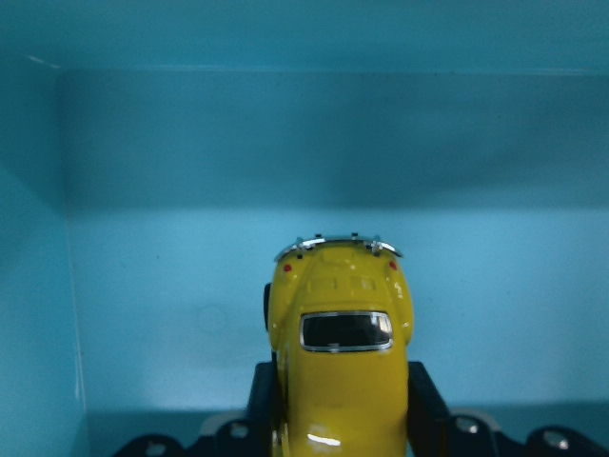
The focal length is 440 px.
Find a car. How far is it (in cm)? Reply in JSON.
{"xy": [339, 319], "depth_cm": 12.5}
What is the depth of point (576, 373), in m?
0.212
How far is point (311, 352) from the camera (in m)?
0.124
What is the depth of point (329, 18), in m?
0.123
